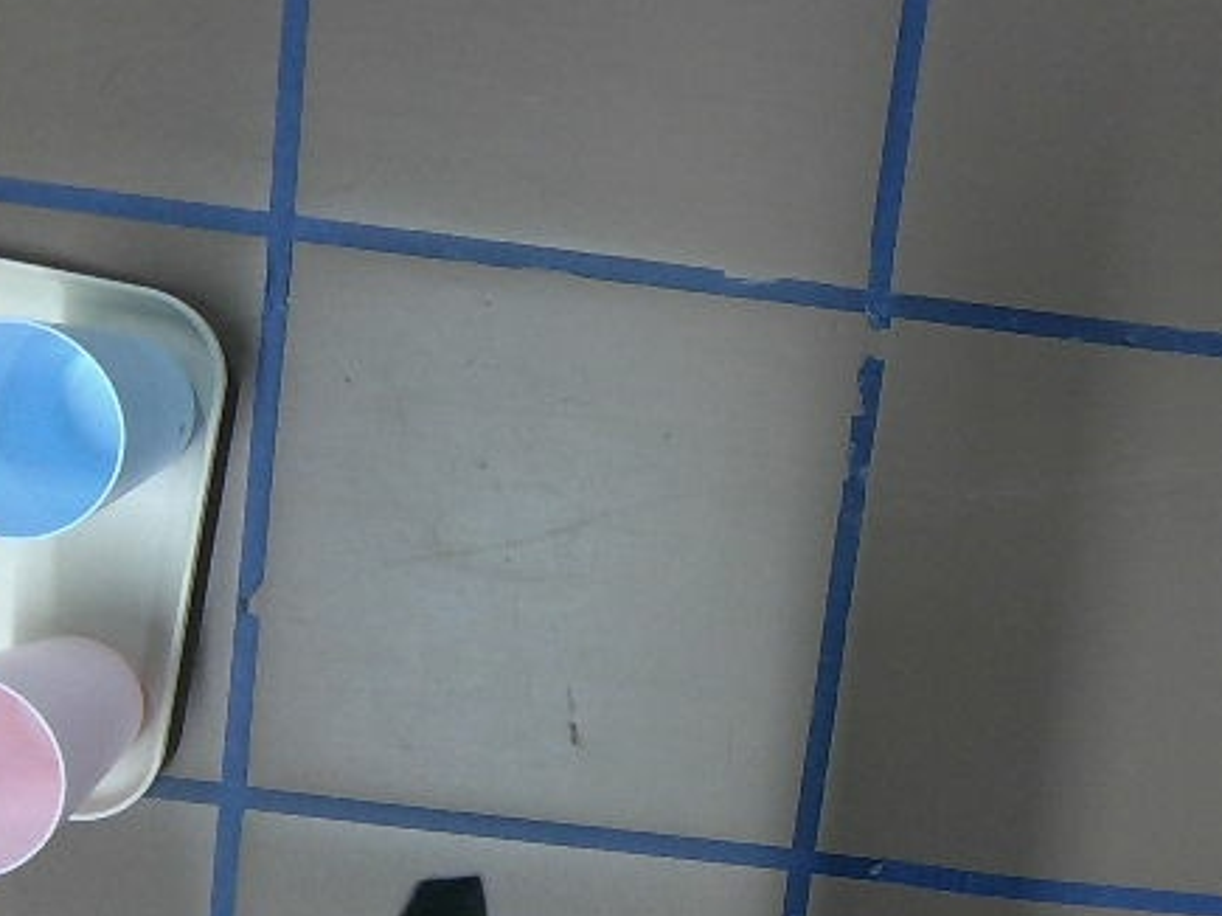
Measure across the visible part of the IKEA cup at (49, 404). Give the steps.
Physical size ~ 8.0 cm
Opposite edges: (49, 324), (49, 535)
Size in the image = 535 - 324 = 211 px
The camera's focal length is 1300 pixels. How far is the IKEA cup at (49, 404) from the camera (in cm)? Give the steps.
Distance from the camera = focal length * physical size / size in the image = 1300 * 8.0 / 211 = 49.3 cm
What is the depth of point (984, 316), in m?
0.525
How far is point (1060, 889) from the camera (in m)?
0.559
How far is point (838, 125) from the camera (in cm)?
51.4
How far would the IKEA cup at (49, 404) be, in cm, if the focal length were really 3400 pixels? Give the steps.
Distance from the camera = focal length * physical size / size in the image = 3400 * 8.0 / 211 = 128.9 cm
